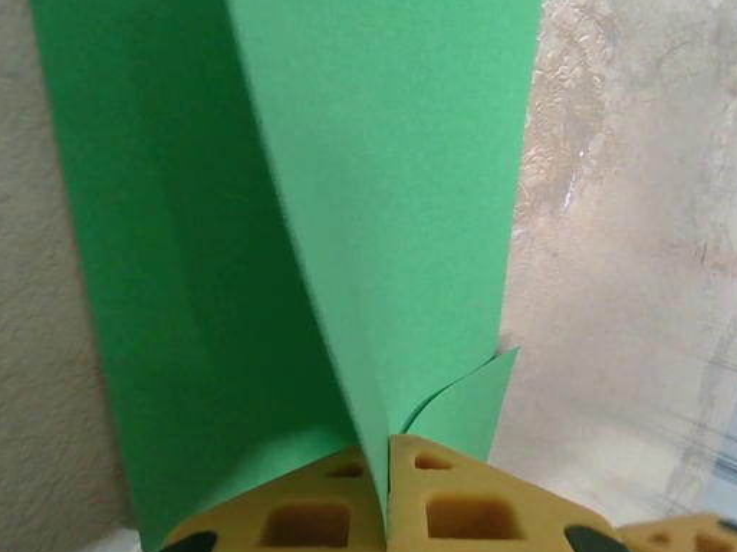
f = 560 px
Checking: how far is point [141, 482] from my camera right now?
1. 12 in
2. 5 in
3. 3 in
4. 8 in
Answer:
3
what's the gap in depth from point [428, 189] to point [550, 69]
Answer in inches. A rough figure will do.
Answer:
1 in
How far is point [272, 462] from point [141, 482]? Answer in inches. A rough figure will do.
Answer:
1 in
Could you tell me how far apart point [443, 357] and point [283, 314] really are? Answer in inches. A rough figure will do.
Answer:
2 in
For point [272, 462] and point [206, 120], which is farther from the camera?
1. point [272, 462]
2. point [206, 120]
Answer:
1
